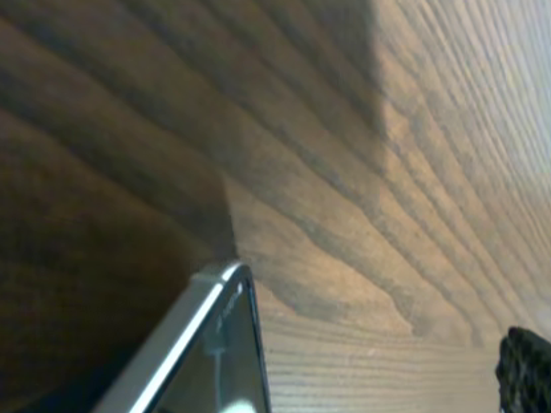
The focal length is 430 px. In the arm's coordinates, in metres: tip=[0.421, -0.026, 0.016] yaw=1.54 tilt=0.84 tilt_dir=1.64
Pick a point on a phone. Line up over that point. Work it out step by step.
Phone: at (218, 387)
Where the gripper would land: (254, 299)
Error right in the picture ≈ -0.024 m
Error up in the picture ≈ 0.002 m
Picture right, in the arm's axes = (cos(yaw), sin(yaw)) = (cos(1.54), sin(1.54)) = (0.031, 1.000)
Picture up, in the arm's axes = (-sin(yaw), cos(yaw)) = (-1.000, 0.031)
Move = error right · picture right + error up · picture up = -0.024 · (0.031, 1.000) + 0.002 · (-1.000, 0.031) = (-0.003, -0.024) m
Goal = tip + move = (0.421, -0.026) + (-0.003, -0.024) = (0.418, -0.050) m
Length of the move = √((-0.003)² + (-0.024)²) = 0.024 m
Lined up before the move (within 0.02 m)? 0.024 ≥ 0.02, so no
